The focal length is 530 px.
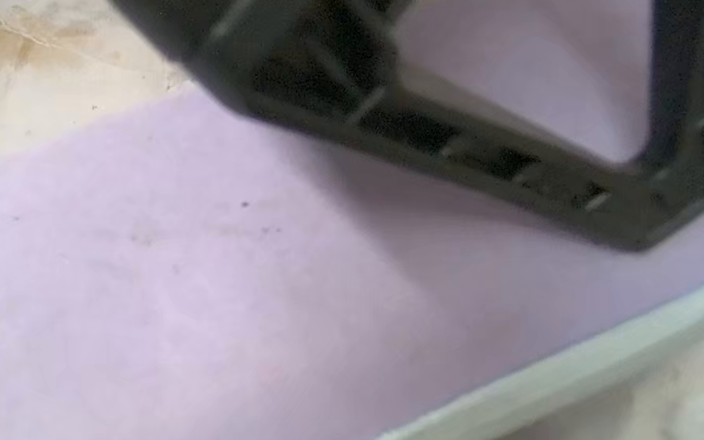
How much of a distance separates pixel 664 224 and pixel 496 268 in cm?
2.7

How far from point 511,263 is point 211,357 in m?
0.048

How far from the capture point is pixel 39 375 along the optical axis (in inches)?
3.03

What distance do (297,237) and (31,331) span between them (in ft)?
0.160

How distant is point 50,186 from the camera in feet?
0.329

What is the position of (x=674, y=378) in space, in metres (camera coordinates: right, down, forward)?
(0.067, 0.032, 0.126)

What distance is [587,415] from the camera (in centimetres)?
12.1

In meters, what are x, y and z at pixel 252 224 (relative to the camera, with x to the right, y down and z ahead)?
(-0.018, 0.001, 0.094)

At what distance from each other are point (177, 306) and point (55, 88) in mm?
134

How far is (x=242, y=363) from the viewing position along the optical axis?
0.254 feet

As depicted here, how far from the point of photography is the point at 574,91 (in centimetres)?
10.3

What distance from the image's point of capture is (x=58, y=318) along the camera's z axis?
83 millimetres

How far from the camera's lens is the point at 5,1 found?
206mm

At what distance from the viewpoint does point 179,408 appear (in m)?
0.074

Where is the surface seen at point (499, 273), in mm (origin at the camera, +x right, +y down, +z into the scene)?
(21, 8, 87)

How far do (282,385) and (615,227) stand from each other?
0.177 ft

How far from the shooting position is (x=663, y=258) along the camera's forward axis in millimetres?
92
